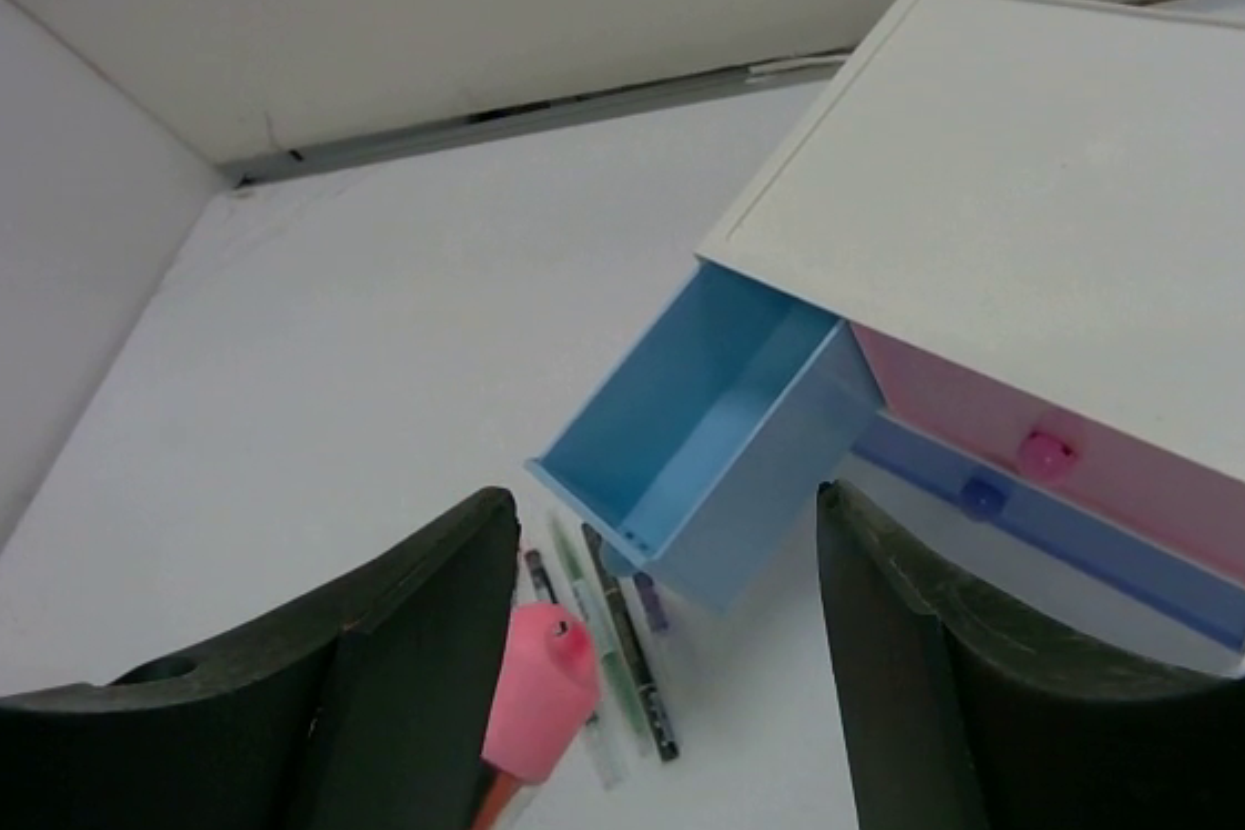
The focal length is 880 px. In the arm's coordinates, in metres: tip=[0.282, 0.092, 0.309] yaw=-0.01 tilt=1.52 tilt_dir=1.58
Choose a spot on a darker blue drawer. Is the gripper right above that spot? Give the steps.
Darker blue drawer: at (993, 498)
Where the gripper would land: (958, 817)
Offset right in the image ~ 0.044 m
Offset up in the image ~ 0.118 m
Image right, in the arm's axes = (cos(yaw), sin(yaw)) = (cos(-0.01), sin(-0.01)) = (1.000, -0.010)
Image up, in the arm's axes = (-sin(yaw), cos(yaw)) = (0.010, 1.000)
Move = offset right * image right + offset up * image up = 0.044 * (1.000, -0.010) + 0.118 * (0.010, 1.000) = (0.045, 0.118) m
Goal = tip + move = (0.282, 0.092) + (0.045, 0.118) = (0.327, 0.210) m
Length of the move = sqrt(0.045**2 + 0.118**2) = 0.126 m
Lined up (within 0.02 m)? 0.126 >= 0.02, so no
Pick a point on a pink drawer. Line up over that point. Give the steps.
Pink drawer: at (1048, 449)
Where the gripper would land: (958, 817)
Offset right in the image ~ 0.068 m
Offset up in the image ~ 0.085 m
Image right, in the arm's axes = (cos(yaw), sin(yaw)) = (cos(-0.01), sin(-0.01)) = (1.000, -0.010)
Image up, in the arm's axes = (-sin(yaw), cos(yaw)) = (0.010, 1.000)
Move = offset right * image right + offset up * image up = 0.068 * (1.000, -0.010) + 0.085 * (0.010, 1.000) = (0.069, 0.084) m
Goal = tip + move = (0.282, 0.092) + (0.069, 0.084) = (0.351, 0.176) m
Length of the move = sqrt(0.069**2 + 0.084**2) = 0.109 m
Lined up before moving (within 0.02 m)? 0.109 >= 0.02, so no
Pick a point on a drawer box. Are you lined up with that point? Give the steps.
Drawer box: at (1070, 225)
Where the gripper would land: (958, 817)
Offset right in the image ~ 0.094 m
Offset up in the image ~ 0.149 m
Image right, in the arm's axes = (cos(yaw), sin(yaw)) = (cos(-0.01), sin(-0.01)) = (1.000, -0.010)
Image up, in the arm's axes = (-sin(yaw), cos(yaw)) = (0.010, 1.000)
Move = offset right * image right + offset up * image up = 0.094 * (1.000, -0.010) + 0.149 * (0.010, 1.000) = (0.095, 0.148) m
Goal = tip + move = (0.282, 0.092) + (0.095, 0.148) = (0.377, 0.240) m
Length of the move = sqrt(0.095**2 + 0.148**2) = 0.176 m
Lined up (within 0.02 m)? 0.176 >= 0.02, so no
